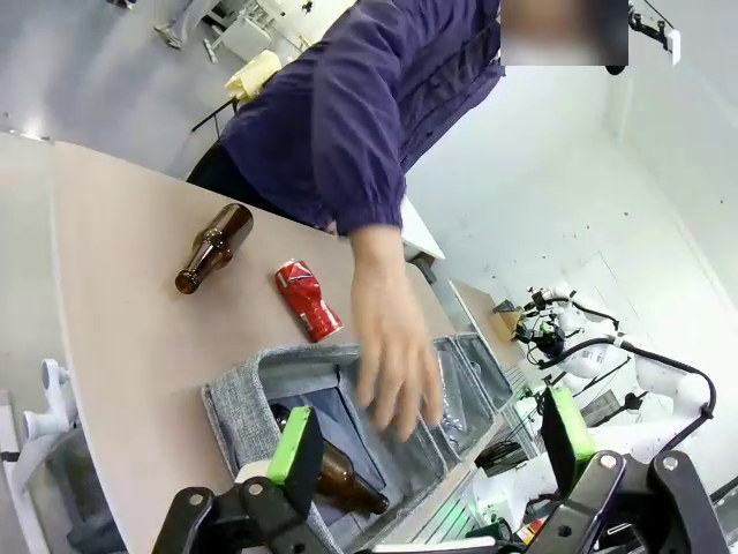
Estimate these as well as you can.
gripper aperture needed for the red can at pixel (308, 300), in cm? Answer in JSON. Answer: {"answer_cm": 5.2}
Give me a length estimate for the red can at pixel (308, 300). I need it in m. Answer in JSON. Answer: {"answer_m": 0.127}
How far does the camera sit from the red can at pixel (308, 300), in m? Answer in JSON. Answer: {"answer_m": 0.609}
